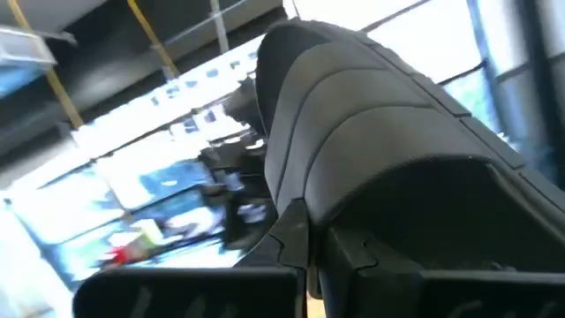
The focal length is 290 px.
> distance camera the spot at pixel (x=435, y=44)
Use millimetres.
2632 mm.
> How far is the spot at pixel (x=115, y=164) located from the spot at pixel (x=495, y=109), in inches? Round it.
168 in.
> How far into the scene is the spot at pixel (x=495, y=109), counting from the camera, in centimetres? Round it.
265 cm.
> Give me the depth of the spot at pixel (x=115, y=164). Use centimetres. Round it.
361 cm.
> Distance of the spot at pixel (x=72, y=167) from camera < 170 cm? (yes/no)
No.
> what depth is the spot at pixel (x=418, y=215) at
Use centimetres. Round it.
11 cm.
